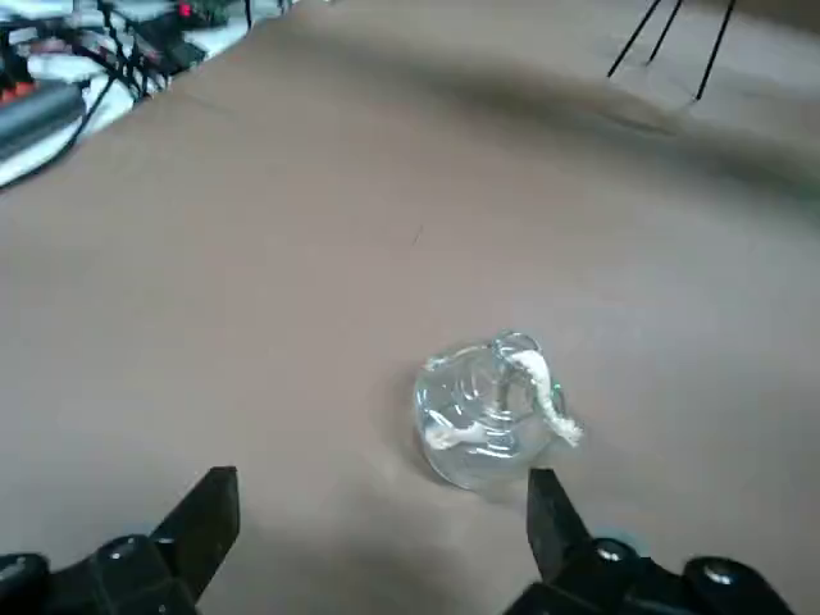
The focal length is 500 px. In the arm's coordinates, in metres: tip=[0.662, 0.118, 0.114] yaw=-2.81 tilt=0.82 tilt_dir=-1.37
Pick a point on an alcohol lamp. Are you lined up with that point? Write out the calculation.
Alcohol lamp: pixel (491, 413)
Spot straight below the gripper: (368, 559)
Error right in the image ≈ 0.055 m
Error up in the image ≈ 0.057 m
Image right, in the arm's axes = (cos(yaw), sin(yaw)) = (cos(-2.81), sin(-2.81)) = (-0.946, -0.326)
Image up, in the arm's axes = (-sin(yaw), cos(yaw)) = (0.326, -0.946)
Move = error right × image right + error up × image up = 0.055 × (-0.946, -0.326) + 0.057 × (0.326, -0.946) = (-0.033, -0.072) m
New position = tip + move = (0.662, 0.118) + (-0.033, -0.072) = (0.629, 0.046) m
Distance to move = √((-0.033)² + (-0.072)²) = 0.079 m
Lined up (within 0.02 m)? 0.079 ≥ 0.02, so no
